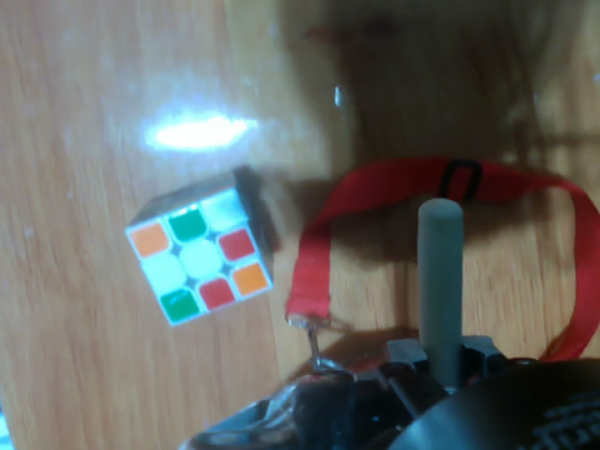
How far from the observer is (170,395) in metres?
0.356

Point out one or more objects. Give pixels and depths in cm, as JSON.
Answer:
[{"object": "stick", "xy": [440, 285], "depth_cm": 16.2}]

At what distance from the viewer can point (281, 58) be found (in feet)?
1.018

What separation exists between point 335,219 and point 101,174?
13.2 cm

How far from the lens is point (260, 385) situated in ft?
1.176

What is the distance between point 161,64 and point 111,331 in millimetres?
157

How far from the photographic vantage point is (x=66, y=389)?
0.350 meters

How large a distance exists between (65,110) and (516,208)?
0.862ft

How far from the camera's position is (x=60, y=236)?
32.6 cm

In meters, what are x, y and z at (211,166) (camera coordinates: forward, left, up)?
(0.322, 0.049, 0.033)

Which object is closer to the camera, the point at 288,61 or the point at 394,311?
the point at 288,61

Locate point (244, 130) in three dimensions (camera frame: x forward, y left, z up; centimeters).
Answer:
(31.8, 3.1, 5.3)

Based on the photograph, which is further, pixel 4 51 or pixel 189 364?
pixel 189 364

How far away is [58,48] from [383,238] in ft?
0.668

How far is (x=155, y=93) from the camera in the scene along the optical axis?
31.1 centimetres

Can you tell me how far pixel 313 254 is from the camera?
333mm

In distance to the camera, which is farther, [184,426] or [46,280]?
[184,426]

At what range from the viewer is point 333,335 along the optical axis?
0.353 m
